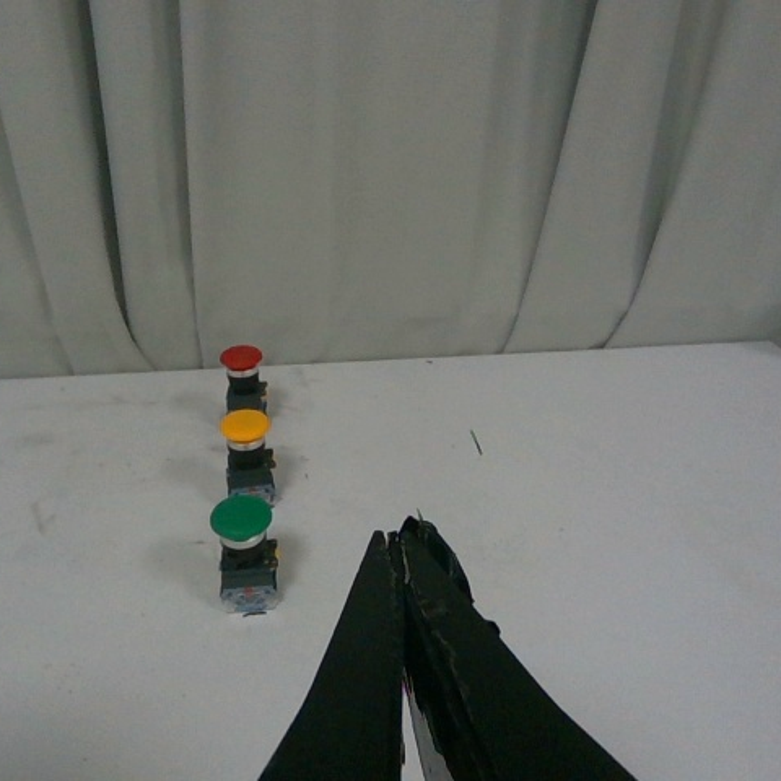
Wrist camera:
The span of the green button at pixel <239, 519> from edge to edge is 3.8 cm.
In camera coordinates, the green button at pixel <239, 519> has a depth of 40.7 cm.
Looking through the camera, the red button at pixel <243, 357> is about 58.3 cm away.
